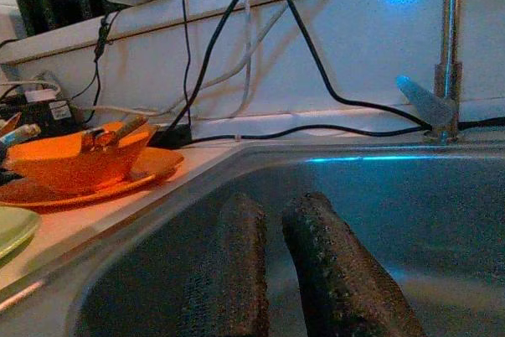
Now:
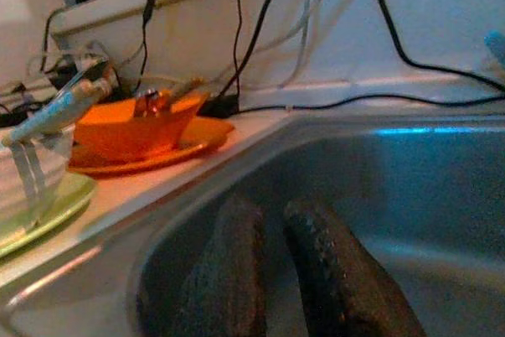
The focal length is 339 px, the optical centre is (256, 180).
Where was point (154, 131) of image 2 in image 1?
[103, 164]
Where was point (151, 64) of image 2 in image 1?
[104, 95]
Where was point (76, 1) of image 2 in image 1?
[27, 33]
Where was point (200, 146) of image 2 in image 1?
[150, 177]
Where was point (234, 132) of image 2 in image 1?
[184, 161]
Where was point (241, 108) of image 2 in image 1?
[194, 138]
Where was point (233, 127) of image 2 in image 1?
[184, 157]
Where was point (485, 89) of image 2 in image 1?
[404, 121]
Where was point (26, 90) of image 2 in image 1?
out of view
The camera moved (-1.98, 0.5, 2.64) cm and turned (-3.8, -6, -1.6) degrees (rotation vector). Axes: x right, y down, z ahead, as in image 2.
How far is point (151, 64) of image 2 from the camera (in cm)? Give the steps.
In image 1: (104, 95)
Lens distortion: small
Corrected for the turn = (104, 95) rotated by (3.8, 6, 1.6) degrees = (145, 71)
Shift in y = 71 - 64 = 7 px, too small to triangulate
Depth ≈ 64.2 cm
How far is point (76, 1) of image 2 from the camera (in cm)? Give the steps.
In image 1: (27, 33)
Lens distortion: small
Corrected for the turn = (27, 33) rotated by (3.8, 6, 1.6) degrees = (74, 10)
Shift in y = 10 - 1 = 9 px, too small to triangulate
Depth ≈ 74.1 cm
